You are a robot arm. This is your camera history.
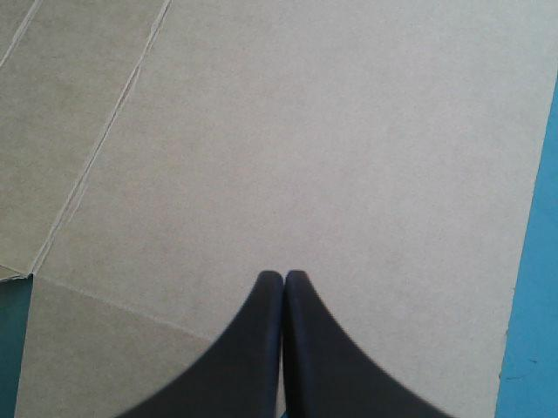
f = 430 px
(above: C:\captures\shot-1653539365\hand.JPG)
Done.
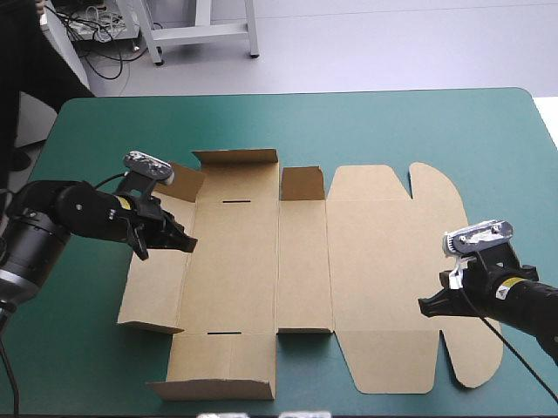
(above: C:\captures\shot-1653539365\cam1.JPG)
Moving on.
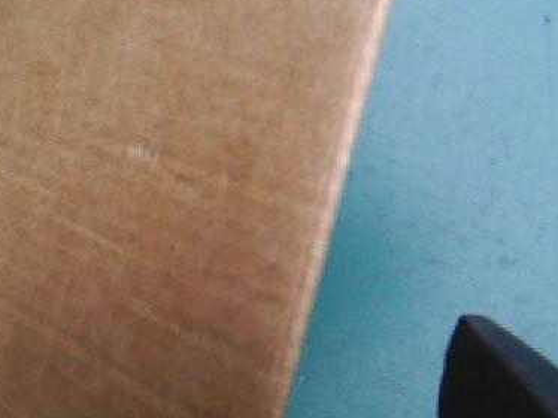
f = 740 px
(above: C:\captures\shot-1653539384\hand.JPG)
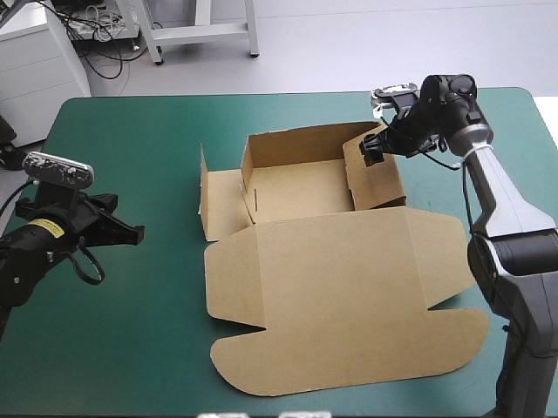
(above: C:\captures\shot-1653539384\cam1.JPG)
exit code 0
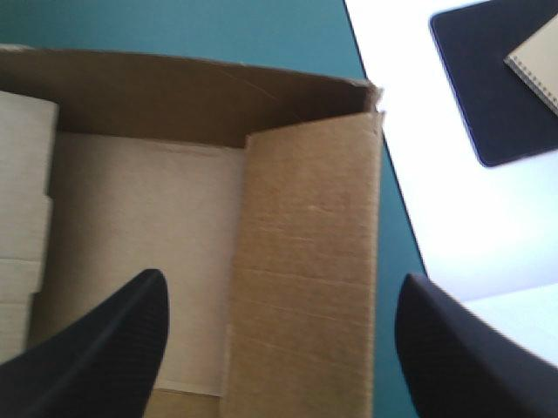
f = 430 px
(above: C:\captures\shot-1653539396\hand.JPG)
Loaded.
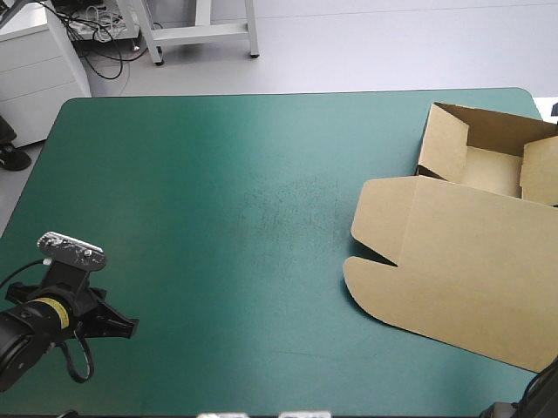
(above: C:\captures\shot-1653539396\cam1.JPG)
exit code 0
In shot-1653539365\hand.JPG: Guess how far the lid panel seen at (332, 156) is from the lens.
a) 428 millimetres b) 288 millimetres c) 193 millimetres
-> b) 288 millimetres
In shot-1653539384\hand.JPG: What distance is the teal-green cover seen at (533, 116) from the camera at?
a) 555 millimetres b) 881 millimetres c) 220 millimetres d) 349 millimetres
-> c) 220 millimetres
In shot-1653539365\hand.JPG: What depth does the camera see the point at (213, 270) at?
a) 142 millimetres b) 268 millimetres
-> b) 268 millimetres
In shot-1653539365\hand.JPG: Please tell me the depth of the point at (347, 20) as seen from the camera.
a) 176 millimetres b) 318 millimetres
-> b) 318 millimetres
